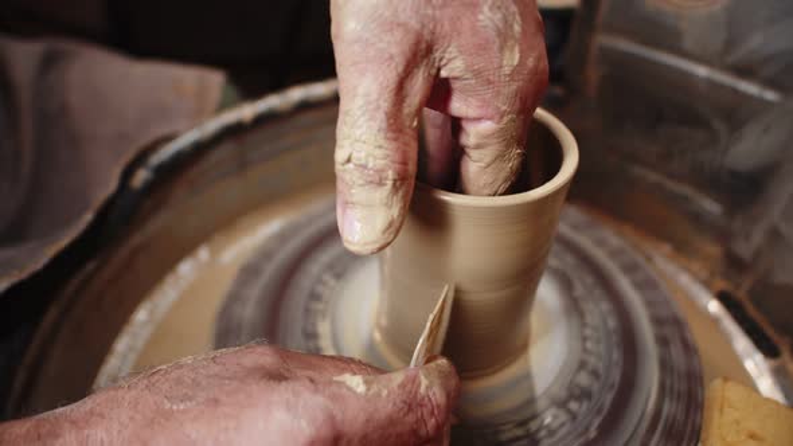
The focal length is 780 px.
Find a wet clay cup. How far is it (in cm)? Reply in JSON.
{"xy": [476, 259], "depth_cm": 31.0}
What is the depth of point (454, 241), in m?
0.305
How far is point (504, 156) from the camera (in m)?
0.294
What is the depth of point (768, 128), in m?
0.434
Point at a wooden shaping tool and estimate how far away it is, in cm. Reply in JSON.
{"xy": [434, 329], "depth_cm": 30.2}
